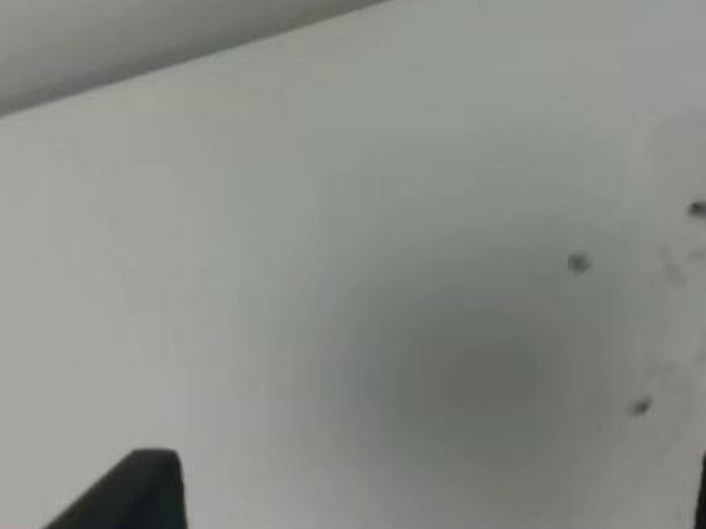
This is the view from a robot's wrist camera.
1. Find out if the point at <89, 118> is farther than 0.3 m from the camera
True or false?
True
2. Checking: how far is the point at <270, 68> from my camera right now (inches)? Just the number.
22.3
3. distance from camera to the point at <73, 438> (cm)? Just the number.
48.5
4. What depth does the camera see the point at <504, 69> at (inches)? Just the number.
21.0
